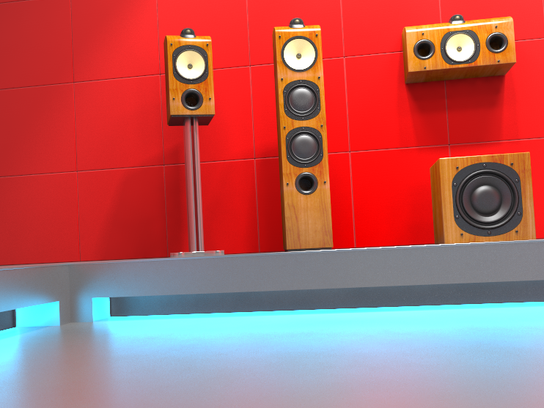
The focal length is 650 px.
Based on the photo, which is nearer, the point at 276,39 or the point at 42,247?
the point at 276,39

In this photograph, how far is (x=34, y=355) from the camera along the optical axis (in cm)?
182

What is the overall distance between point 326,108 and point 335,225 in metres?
0.62

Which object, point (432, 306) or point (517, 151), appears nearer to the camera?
point (432, 306)

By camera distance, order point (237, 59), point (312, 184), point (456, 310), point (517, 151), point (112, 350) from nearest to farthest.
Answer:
1. point (112, 350)
2. point (456, 310)
3. point (312, 184)
4. point (517, 151)
5. point (237, 59)

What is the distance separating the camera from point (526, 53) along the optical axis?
130 inches

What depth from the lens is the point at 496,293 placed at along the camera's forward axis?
2.69 m

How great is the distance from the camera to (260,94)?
347cm

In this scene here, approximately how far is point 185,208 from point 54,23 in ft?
4.25

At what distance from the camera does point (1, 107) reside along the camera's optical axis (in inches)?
144

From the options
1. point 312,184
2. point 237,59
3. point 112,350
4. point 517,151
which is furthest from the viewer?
point 237,59

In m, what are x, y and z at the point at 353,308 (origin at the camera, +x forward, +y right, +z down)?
(2.74, 0.34, 0.44)

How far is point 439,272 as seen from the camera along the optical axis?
2528 mm

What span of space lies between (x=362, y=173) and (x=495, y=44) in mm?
926

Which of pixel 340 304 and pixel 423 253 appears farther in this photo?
pixel 340 304

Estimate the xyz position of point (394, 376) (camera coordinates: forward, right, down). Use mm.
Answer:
(1312, 246, 347)

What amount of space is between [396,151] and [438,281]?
1.01 m

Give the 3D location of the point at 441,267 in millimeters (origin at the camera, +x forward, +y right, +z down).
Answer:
(2528, 655, 247)

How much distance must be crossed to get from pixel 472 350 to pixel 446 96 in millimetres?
2033

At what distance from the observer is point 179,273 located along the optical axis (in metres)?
2.66

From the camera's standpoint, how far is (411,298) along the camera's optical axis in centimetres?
273

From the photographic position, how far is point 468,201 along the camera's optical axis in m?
2.71

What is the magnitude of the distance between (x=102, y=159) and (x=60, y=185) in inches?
11.1
